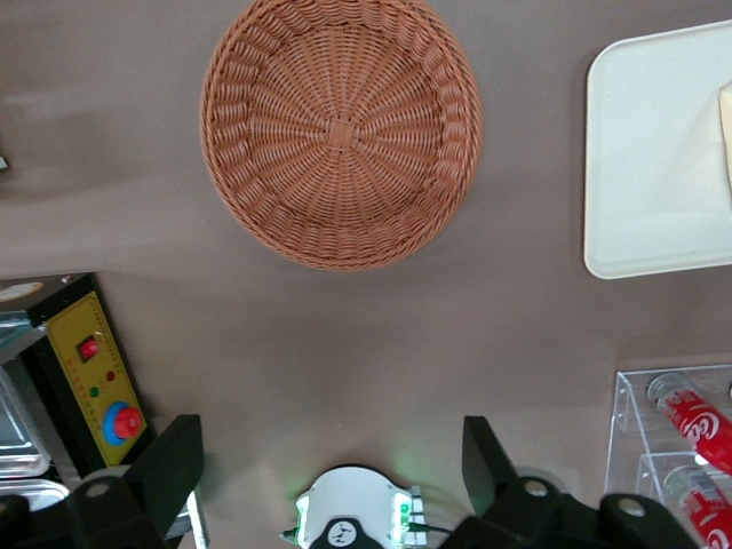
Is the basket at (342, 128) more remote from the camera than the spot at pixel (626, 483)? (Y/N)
N.

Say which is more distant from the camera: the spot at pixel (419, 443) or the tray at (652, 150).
The spot at pixel (419, 443).

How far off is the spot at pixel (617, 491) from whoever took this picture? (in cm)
68.6 cm.

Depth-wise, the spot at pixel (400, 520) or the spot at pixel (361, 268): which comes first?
The spot at pixel (361, 268).

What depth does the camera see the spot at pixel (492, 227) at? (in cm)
53.9 cm.

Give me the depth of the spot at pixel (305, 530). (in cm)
65.3 cm.

